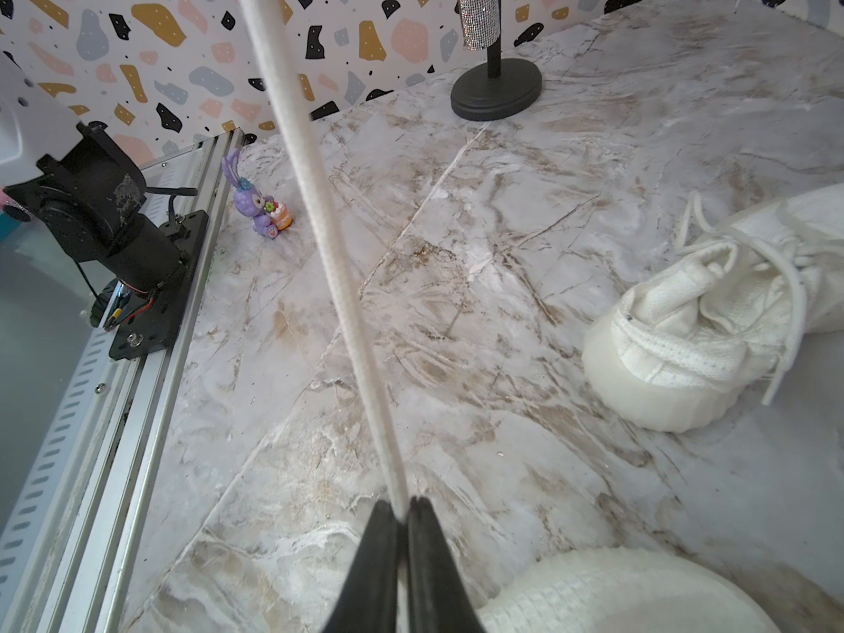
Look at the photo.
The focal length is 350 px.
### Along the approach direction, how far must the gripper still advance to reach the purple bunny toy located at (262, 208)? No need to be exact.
about 34 cm

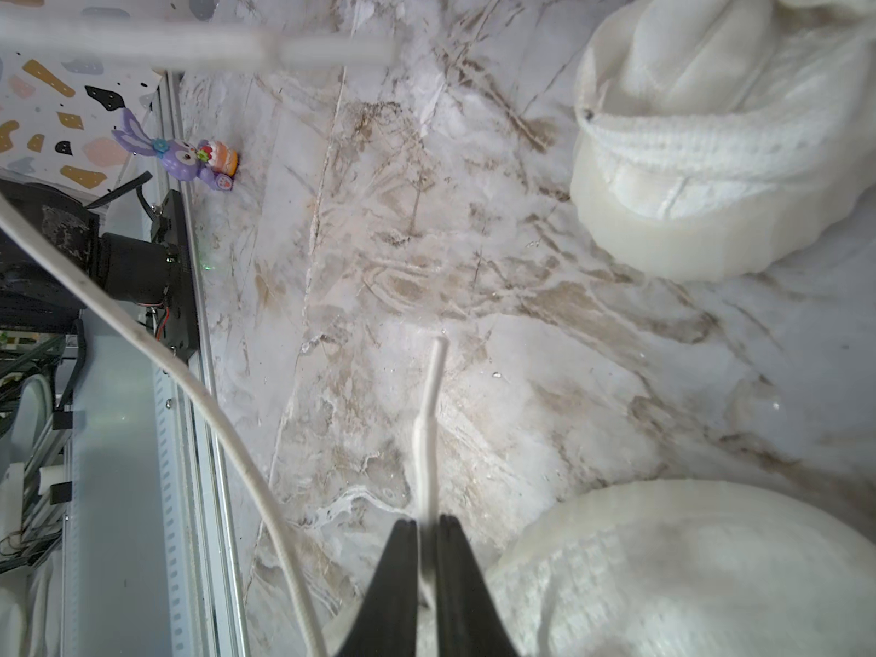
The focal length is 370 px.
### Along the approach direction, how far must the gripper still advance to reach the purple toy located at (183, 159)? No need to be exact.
about 29 cm

